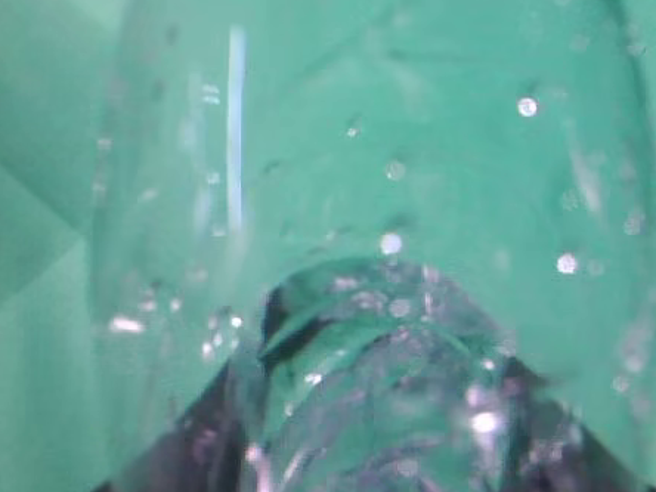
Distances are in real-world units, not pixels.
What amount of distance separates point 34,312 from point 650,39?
359mm

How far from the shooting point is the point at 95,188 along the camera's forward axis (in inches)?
13.61

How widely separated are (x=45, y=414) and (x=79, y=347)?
28mm

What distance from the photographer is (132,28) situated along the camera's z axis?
0.404m

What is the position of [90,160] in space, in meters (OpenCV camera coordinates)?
(-0.114, -0.042, 0.356)

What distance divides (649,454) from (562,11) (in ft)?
0.843

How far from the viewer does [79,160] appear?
14.01 inches

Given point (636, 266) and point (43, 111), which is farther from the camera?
point (43, 111)

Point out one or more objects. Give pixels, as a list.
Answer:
- bottle (374, 213)

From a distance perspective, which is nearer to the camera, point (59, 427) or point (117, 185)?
point (59, 427)

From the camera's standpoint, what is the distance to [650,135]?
14.53 inches

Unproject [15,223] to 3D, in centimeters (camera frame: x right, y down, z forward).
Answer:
(-13.8, -1.0, 33.4)

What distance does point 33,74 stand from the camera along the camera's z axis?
38.9 cm

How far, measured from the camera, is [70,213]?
1.106 feet

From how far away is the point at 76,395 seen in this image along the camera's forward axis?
0.945 ft

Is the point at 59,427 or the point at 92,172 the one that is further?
the point at 92,172

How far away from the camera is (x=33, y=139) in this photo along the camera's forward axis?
36.3cm

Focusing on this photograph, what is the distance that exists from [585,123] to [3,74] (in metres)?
0.306
